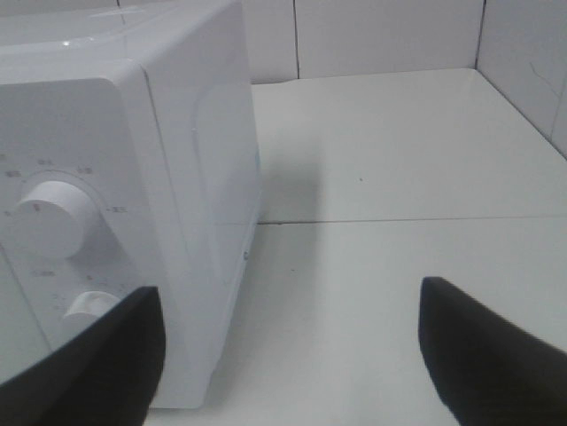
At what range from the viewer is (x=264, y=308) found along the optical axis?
15.44 inches

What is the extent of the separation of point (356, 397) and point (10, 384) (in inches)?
11.31

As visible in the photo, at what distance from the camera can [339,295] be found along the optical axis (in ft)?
1.304

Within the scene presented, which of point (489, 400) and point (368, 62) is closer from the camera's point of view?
point (489, 400)

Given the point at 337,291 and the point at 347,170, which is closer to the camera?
the point at 337,291

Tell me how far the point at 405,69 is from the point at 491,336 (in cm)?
87.9

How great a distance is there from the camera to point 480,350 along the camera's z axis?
0.309 ft

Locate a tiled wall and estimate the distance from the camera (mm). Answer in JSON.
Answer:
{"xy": [390, 35], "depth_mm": 864}

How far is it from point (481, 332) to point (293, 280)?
0.331 m

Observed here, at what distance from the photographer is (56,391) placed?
0.079 meters

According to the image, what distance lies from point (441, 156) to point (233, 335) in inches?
15.31

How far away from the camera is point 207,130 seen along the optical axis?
30.6cm

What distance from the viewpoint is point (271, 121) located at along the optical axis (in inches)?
30.14

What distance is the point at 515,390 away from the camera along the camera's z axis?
0.271ft

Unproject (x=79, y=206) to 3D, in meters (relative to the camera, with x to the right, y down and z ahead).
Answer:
(-0.102, 0.005, 0.222)

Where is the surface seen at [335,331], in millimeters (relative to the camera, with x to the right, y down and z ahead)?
(42, 110, 363)

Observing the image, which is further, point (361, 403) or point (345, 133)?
point (345, 133)

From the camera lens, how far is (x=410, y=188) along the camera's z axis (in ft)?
1.768
